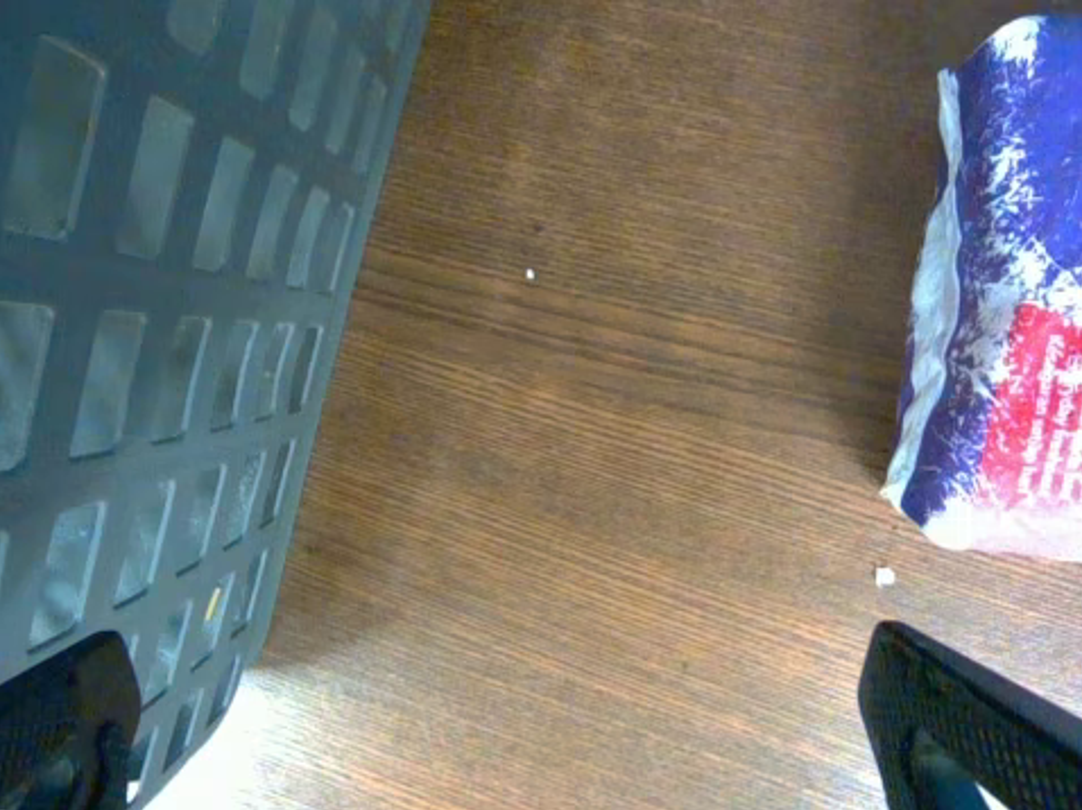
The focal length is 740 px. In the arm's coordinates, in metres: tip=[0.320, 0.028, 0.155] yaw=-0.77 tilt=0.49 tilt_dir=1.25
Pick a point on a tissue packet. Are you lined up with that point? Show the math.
Tissue packet: at (1058, 462)
Spot straight below the gripper: (609, 498)
Error right in the image ~ 0.111 m
Error up in the image ~ 0.020 m
Image right, in the arm's axes = (cos(yaw), sin(yaw)) = (cos(-0.77), sin(-0.77)) = (0.718, -0.696)
Image up, in the arm's axes = (-sin(yaw), cos(yaw)) = (0.696, 0.718)
Move = error right * image right + error up * image up = 0.111 * (0.718, -0.696) + 0.020 * (0.696, 0.718) = (0.094, -0.063) m
New position = tip + move = (0.320, 0.028) + (0.094, -0.063) = (0.414, -0.035) m
Length of the move = sqrt(0.094**2 + (-0.063)**2) = 0.113 m
Lined up (within 0.02 m)? 0.113 >= 0.02, so no
